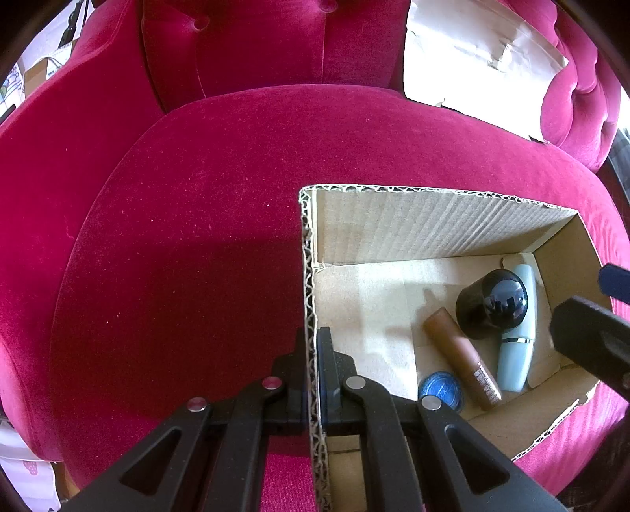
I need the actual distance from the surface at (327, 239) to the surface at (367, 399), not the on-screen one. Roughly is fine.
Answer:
108 mm
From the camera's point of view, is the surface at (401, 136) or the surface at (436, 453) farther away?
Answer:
The surface at (401, 136)
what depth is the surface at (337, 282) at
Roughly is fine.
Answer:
182 mm
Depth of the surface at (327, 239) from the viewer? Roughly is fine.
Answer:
160 mm
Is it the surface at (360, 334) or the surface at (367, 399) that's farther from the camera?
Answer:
The surface at (360, 334)
